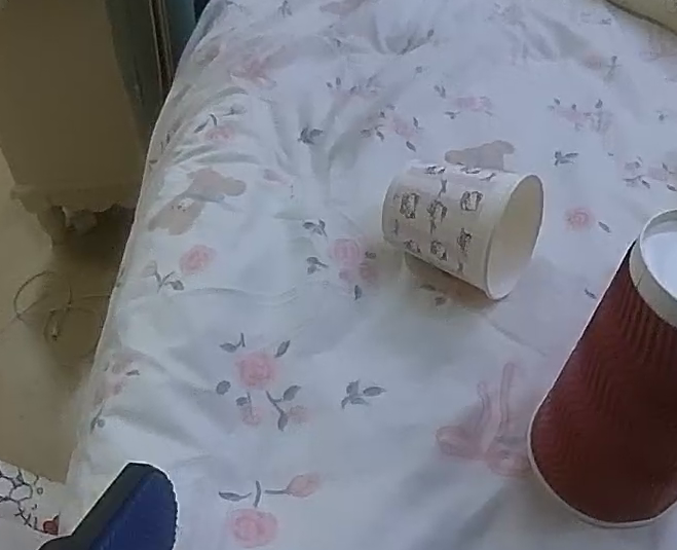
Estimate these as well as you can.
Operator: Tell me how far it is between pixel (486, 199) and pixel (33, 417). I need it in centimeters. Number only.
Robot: 80.8
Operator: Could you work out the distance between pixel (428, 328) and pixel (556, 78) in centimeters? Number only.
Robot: 31.0
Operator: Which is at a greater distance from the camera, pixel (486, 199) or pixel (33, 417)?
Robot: pixel (33, 417)
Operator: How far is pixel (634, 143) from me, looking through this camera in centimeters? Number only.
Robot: 45.5
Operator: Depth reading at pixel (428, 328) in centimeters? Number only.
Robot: 33.5
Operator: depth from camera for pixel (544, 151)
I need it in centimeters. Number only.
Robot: 44.5
